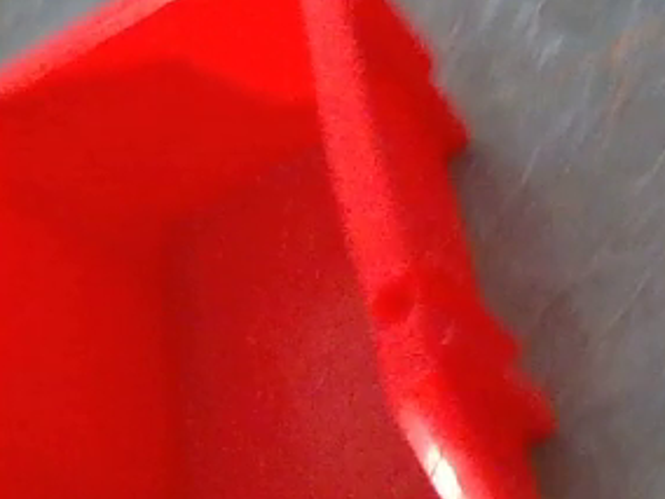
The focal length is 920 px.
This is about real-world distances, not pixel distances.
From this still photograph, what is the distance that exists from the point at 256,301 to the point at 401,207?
0.112 m

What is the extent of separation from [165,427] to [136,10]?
0.116 meters

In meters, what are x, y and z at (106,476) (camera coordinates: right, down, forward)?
(-0.058, 0.059, 0.237)

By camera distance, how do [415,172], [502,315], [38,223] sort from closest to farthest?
[415,172] < [502,315] < [38,223]

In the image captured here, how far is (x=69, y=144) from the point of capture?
0.271m

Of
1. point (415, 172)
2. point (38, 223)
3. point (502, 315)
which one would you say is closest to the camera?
point (415, 172)

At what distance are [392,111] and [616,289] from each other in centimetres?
7.0

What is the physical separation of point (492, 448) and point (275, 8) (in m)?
0.133

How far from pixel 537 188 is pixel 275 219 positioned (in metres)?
0.084

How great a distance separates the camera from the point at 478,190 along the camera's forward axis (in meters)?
0.256

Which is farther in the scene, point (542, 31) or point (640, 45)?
point (542, 31)

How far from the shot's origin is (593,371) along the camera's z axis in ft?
0.707

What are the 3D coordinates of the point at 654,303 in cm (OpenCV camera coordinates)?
(7.7, 1.3, 21.4)

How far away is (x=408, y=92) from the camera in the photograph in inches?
9.26

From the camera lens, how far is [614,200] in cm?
23.2

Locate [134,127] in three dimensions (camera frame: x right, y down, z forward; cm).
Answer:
(-5.7, -3.5, 27.3)

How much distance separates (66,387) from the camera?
24.0cm

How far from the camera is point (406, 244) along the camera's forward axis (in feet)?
0.540

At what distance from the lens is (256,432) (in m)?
0.257

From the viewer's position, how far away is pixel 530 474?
205 mm

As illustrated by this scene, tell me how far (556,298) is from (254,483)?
0.096m

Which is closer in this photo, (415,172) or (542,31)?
(415,172)
